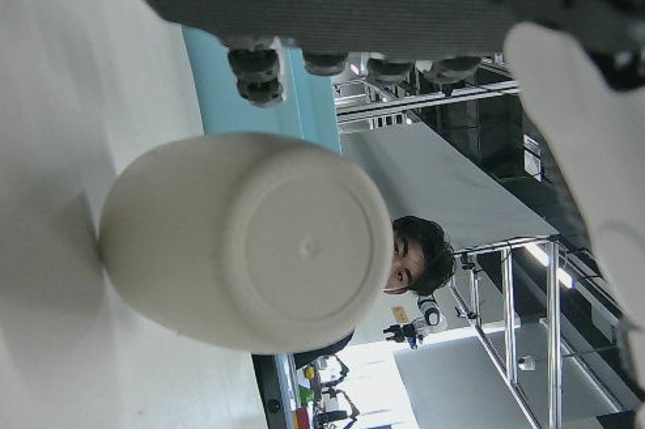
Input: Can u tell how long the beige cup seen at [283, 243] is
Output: About 106 mm.
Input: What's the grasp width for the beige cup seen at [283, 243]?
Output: About 72 mm.
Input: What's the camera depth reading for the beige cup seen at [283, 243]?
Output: About 190 mm.
